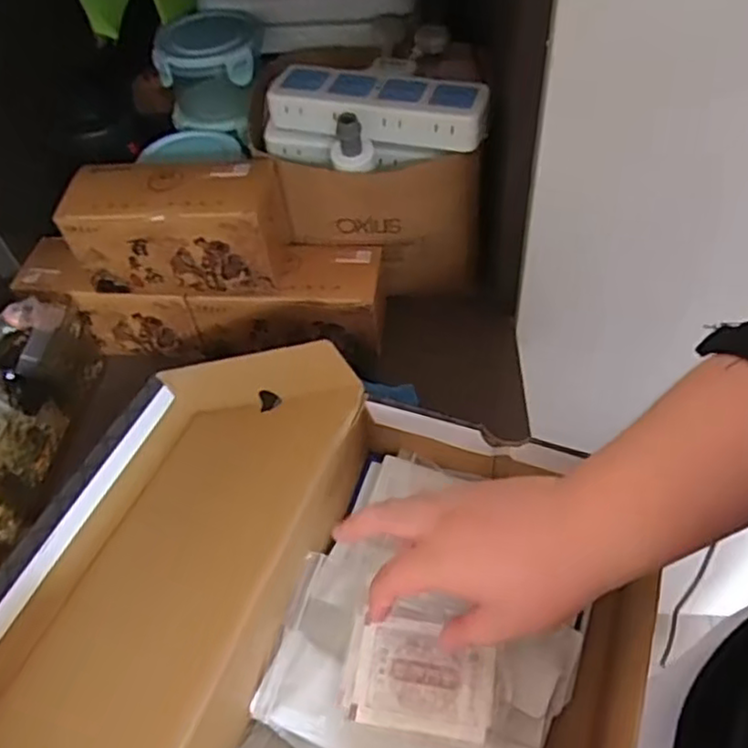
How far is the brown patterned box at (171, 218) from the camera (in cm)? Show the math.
Opposite edges: (57, 228), (288, 224)
Real size: about 18.6 cm
Size in the image = sqrt((288 - 57)^2 + (228 - 224)^2) = 231 px
Focal length: about 680 px
Depth = focal length * real size / size in the image = 680 * 18.6 / 231 = 54.8 cm
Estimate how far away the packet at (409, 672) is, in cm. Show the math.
Opposite edges: (347, 655), (494, 681)
Real size: about 8.6 cm
Size in the image = sqrt((494 - 347)^2 + (681 - 655)^2) = 149 px
Depth = focal length * real size / size in the image = 680 * 8.6 / 149 = 39.2 cm
